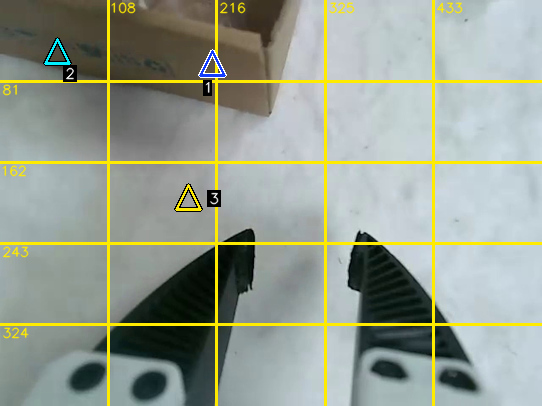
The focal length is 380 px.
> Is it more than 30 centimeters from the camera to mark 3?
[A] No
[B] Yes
[A]
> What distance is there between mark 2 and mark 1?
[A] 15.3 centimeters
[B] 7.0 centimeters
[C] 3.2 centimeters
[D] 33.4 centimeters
[B]
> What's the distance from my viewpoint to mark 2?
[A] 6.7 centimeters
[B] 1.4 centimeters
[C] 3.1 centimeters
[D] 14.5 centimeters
[D]
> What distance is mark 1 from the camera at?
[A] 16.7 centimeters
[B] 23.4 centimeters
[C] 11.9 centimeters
[C]
